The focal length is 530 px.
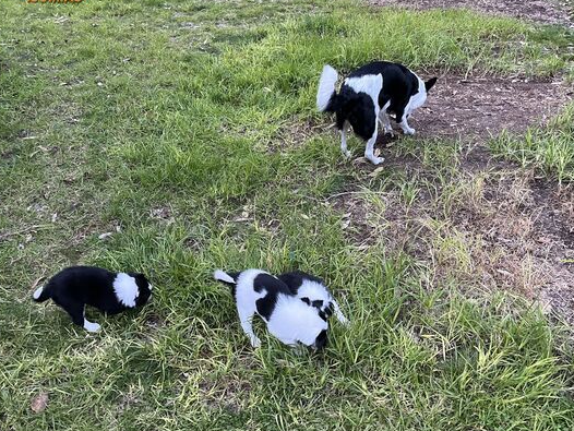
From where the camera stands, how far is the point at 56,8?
7.29 m

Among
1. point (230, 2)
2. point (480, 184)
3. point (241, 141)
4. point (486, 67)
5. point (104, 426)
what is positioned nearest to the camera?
point (104, 426)

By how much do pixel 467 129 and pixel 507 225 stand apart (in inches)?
48.6

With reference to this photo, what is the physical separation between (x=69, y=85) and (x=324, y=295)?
3.83 metres

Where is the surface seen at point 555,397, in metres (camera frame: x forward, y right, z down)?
(2.37, 1.16, 0.79)

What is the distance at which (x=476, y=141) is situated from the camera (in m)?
4.12

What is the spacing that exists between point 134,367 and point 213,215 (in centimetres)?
122

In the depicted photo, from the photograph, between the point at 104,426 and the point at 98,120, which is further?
the point at 98,120

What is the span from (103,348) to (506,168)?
2.90 meters

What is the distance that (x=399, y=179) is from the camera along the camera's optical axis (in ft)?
12.3

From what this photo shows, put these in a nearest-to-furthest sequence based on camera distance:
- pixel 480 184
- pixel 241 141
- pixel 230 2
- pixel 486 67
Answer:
pixel 480 184 < pixel 241 141 < pixel 486 67 < pixel 230 2

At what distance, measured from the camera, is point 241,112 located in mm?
4589

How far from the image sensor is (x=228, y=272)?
2951 mm

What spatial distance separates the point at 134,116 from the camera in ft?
15.2

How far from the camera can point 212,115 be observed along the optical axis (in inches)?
180

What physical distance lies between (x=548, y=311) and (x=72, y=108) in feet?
13.5

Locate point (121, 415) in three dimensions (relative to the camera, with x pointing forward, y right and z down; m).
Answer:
(2.38, -0.75, 0.90)

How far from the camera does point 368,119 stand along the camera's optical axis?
12.1ft

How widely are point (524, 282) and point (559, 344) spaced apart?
0.38 m

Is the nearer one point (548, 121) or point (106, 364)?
point (106, 364)

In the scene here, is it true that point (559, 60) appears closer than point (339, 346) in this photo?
No

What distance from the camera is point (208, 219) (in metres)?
3.44

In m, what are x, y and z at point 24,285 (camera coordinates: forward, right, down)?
(3.01, -1.51, 0.40)
